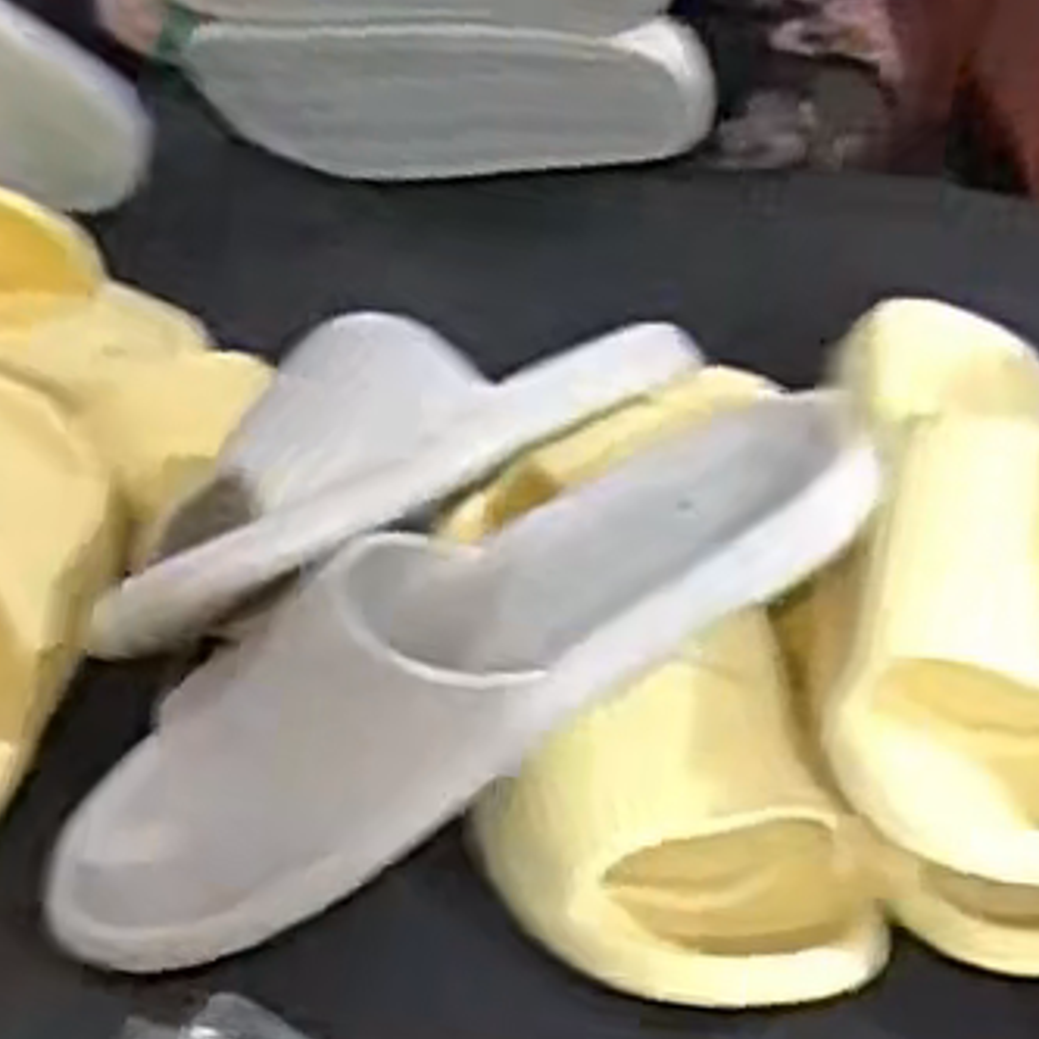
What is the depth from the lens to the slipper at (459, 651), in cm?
58.5
